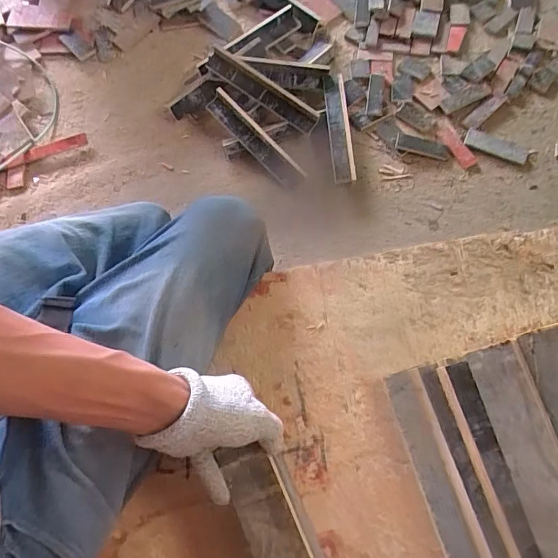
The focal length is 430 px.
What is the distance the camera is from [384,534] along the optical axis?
42.4cm

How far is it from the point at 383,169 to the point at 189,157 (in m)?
0.615

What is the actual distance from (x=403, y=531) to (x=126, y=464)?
0.275 metres

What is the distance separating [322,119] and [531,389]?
110.0 cm

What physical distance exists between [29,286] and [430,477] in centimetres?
46.7

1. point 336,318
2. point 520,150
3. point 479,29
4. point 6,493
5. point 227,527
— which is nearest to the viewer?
point 6,493

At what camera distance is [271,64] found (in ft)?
4.395

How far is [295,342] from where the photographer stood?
50.2 cm

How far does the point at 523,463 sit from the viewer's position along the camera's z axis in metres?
0.376

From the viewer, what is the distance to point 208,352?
0.448m

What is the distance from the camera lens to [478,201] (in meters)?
1.227

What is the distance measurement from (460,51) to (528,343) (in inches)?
51.67

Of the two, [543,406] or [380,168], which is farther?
[380,168]

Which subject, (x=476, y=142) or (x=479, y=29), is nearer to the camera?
(x=476, y=142)

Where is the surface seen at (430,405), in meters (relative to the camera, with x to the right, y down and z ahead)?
(0.155, 0.129, 0.439)

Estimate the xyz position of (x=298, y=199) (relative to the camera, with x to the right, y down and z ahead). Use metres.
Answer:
(0.059, -0.242, 1.308)

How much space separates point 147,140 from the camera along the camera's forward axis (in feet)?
4.652

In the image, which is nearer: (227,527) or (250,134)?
(227,527)

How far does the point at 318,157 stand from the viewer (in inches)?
51.07

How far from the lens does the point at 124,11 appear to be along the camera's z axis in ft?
5.179

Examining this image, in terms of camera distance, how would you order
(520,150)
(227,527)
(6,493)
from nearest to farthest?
(6,493) → (227,527) → (520,150)

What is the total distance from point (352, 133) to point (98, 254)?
38.37 inches

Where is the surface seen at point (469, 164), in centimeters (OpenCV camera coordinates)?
(55.7, -33.4, 125.4)
